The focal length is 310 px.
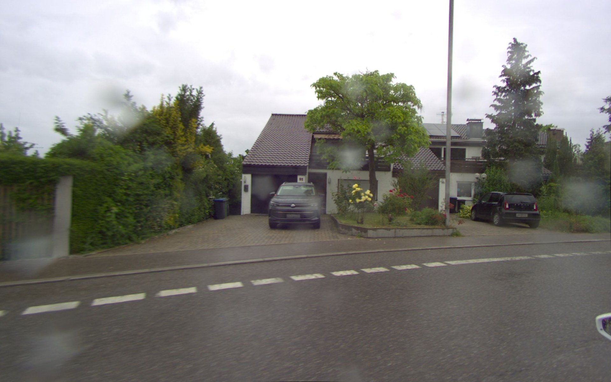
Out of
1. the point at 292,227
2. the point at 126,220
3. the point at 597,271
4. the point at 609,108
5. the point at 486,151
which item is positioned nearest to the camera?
the point at 597,271

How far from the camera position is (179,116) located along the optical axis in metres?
10.8

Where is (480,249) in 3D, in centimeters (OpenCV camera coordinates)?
(430, 134, 778)

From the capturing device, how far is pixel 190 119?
1078 cm

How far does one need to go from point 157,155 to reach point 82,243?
3794 millimetres

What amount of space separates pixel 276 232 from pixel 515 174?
56.3ft

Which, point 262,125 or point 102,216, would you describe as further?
point 262,125

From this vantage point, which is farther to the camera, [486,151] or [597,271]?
[486,151]

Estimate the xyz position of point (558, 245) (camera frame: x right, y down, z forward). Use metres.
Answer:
(7.01, 1.40, 8.77)

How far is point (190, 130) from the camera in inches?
429

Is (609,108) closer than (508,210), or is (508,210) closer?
(508,210)

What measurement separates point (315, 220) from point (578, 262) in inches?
276

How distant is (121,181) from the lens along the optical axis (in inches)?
300

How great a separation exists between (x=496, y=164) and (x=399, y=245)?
15.3m

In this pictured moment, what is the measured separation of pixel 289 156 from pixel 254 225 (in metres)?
6.83

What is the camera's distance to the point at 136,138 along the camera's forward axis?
10.3 m

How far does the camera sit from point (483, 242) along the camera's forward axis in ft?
29.1

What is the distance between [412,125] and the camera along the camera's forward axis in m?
12.8

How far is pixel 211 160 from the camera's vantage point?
15.1 meters

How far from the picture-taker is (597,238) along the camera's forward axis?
10195mm

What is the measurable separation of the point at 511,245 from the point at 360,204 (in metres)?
4.23

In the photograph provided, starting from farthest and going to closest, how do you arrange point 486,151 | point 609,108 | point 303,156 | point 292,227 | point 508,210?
point 609,108
point 486,151
point 303,156
point 508,210
point 292,227

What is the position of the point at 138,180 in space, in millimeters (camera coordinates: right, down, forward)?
(-4641, -333, 8579)
